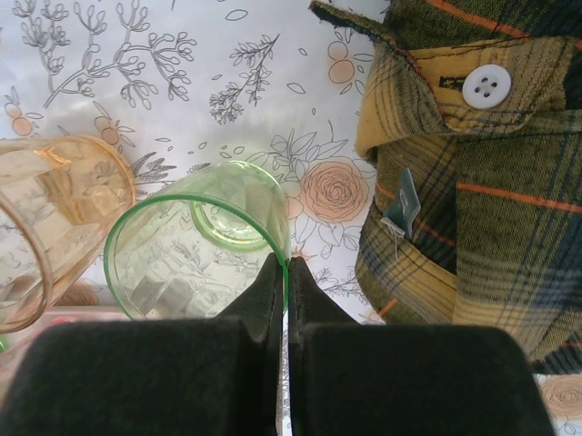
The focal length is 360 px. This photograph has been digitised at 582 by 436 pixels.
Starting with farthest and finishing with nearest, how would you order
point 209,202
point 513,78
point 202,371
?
point 209,202, point 513,78, point 202,371

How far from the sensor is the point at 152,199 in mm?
126

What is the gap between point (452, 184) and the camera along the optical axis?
0.124m

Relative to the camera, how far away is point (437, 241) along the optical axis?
0.448ft

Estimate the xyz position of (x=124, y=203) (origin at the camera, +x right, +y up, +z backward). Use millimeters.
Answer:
(-99, 8, -210)

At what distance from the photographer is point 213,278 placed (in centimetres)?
18.8

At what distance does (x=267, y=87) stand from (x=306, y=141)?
35mm

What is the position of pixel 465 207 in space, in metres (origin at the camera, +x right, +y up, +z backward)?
(0.055, 0.003, -0.114)

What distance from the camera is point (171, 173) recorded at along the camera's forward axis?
0.216 m

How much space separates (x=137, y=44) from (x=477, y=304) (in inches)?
7.87

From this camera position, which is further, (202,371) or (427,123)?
(427,123)

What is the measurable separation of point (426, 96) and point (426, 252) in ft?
0.217

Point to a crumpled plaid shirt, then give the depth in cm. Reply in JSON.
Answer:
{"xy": [472, 182], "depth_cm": 11.2}

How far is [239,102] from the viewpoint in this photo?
0.634 feet

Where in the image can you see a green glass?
[195,250]

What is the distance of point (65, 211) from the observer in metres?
0.156

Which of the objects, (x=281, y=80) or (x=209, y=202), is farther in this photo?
(x=281, y=80)

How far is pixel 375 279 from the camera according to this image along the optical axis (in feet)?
0.558
